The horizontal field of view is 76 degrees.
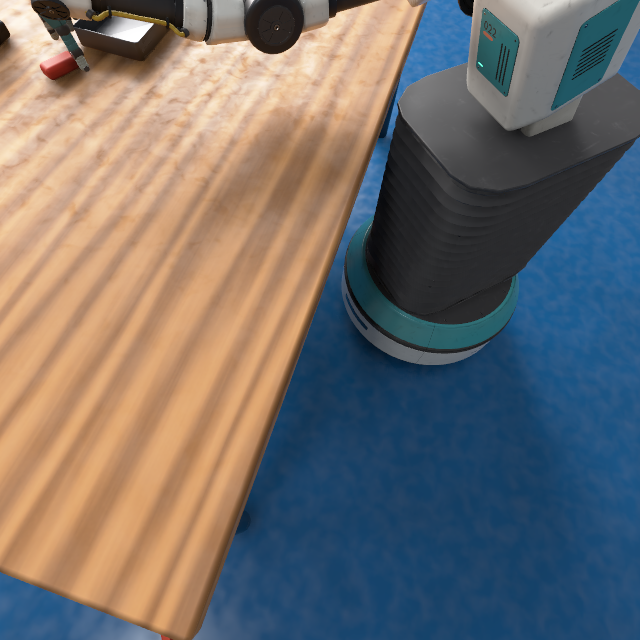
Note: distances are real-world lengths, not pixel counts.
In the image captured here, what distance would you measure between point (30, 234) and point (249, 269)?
31.7 cm

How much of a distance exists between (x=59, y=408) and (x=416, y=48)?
2.38 meters

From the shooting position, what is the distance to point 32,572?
40.9cm

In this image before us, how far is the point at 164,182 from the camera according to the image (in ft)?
2.09

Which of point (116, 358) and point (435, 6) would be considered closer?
point (116, 358)

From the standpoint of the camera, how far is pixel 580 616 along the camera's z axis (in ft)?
3.55

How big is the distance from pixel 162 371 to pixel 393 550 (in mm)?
931

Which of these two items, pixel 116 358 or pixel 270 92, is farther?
pixel 270 92

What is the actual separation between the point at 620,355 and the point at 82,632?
1808mm

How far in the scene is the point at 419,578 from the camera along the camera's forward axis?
1.10 m

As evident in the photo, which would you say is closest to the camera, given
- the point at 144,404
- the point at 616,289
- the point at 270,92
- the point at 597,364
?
the point at 144,404

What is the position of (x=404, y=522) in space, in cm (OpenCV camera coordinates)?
(24.0, 57.4, 115.5)

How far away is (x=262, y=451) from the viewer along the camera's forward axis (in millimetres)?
488

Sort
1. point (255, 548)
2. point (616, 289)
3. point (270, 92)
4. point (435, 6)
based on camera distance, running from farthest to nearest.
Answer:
point (435, 6) > point (616, 289) > point (255, 548) > point (270, 92)

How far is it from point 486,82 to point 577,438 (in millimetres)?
1111

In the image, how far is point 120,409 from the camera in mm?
483

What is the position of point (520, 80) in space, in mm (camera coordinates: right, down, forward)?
(306, -366, 622)

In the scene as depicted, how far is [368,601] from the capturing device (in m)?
1.07

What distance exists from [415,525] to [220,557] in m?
0.88

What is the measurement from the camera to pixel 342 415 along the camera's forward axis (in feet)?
4.19

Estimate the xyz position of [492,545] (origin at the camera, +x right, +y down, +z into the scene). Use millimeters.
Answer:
(484, 632, 1143)

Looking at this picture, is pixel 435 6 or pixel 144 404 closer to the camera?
pixel 144 404

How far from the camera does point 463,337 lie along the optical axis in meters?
1.18
